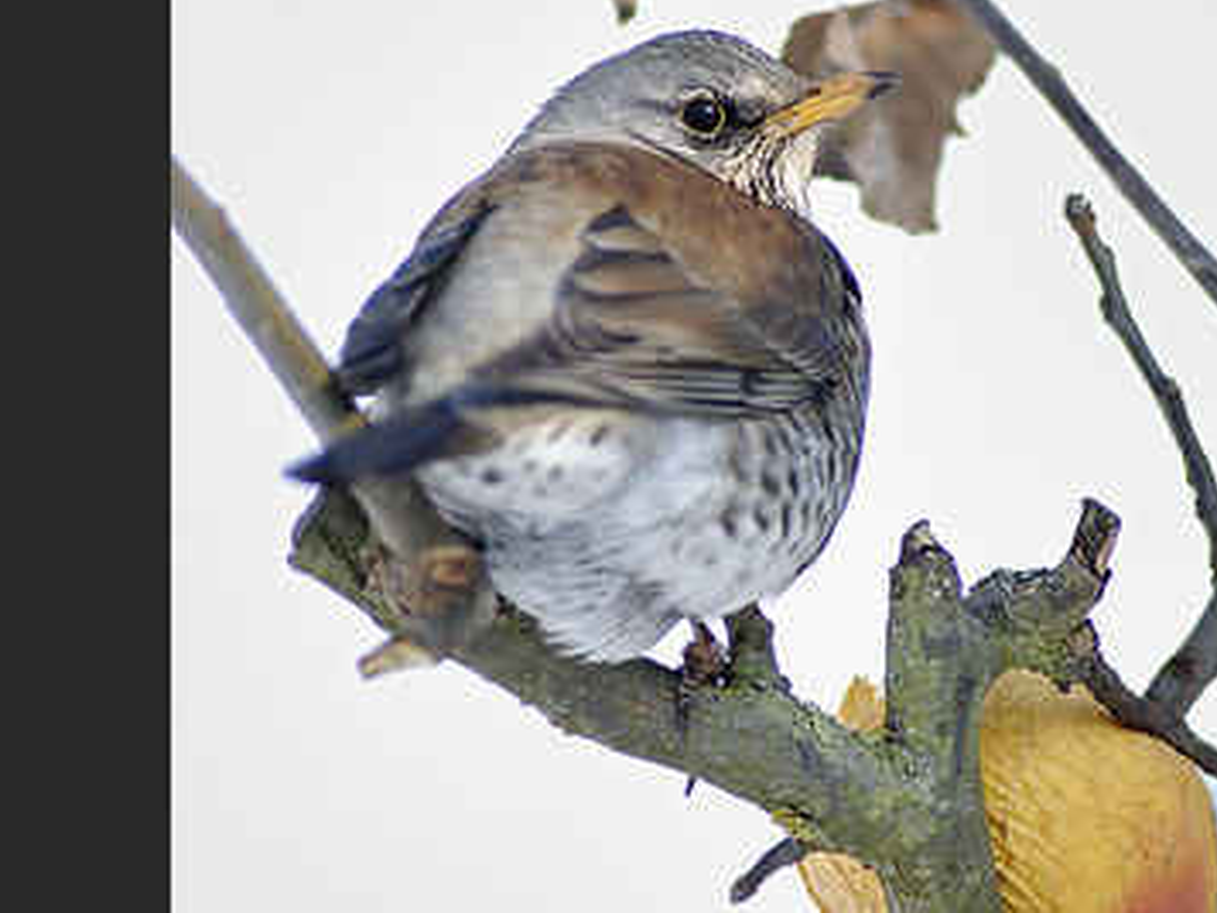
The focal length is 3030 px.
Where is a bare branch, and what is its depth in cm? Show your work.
Location: (329, 412)
Edges: (172, 165), (466, 637)
Size in pixels = sqrt((466 - 172)^2 + (637 - 165)^2) = 556 px
True size: about 10.7 cm
Depth = focal length * true size / size in pixels = 3030 * 10.7 / 556 = 58.3 cm
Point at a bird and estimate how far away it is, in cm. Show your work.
Location: (630, 347)
Edges: (541, 627), (740, 39)
Size in pixels = sqrt((740 - 541)^2 + (627 - 39)^2) = 621 px
True size: about 13.2 cm
Depth = focal length * true size / size in pixels = 3030 * 13.2 / 621 = 64.4 cm
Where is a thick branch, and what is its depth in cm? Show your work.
Location: (647, 706)
Edges: (299, 548), (900, 815)
Size in pixels = sqrt((900 - 299)^2 + (815 - 548)^2) = 658 px
True size: about 14.3 cm
Depth = focal length * true size / size in pixels = 3030 * 14.3 / 658 = 65.8 cm
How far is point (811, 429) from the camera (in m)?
0.682
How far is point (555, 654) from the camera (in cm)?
64.4
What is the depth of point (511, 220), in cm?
65.3
